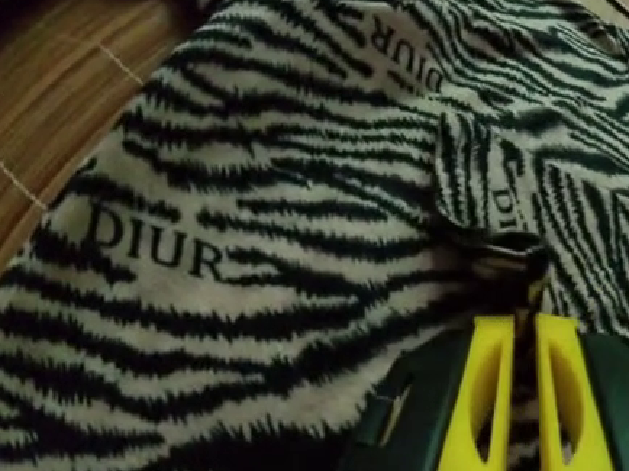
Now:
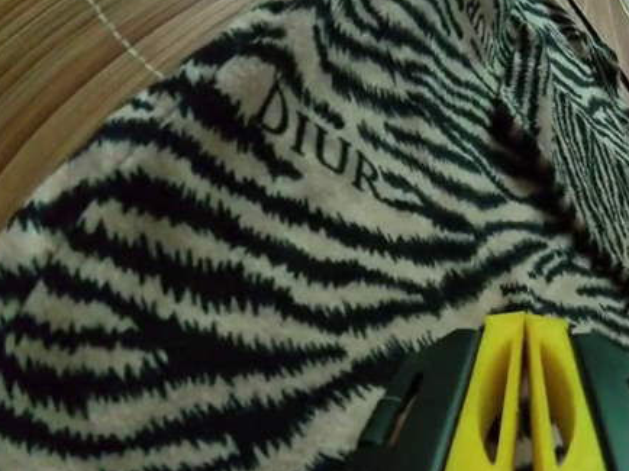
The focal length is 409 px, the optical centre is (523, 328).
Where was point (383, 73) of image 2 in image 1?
[235, 149]
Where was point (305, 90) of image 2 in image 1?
[136, 198]
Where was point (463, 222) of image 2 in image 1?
[336, 289]
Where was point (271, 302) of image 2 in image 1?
[106, 397]
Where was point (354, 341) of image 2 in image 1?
[174, 432]
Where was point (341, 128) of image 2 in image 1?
[177, 221]
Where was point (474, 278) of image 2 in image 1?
[342, 356]
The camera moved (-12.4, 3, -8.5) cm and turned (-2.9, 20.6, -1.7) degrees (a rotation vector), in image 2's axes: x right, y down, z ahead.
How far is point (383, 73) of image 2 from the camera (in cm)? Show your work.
In image 1: (235, 149)
Lens distortion: too large to triangulate
Depth ≈ 18.9 cm
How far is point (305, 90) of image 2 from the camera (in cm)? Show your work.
In image 1: (136, 198)
Lens distortion: too large to triangulate
Depth ≈ 14.5 cm
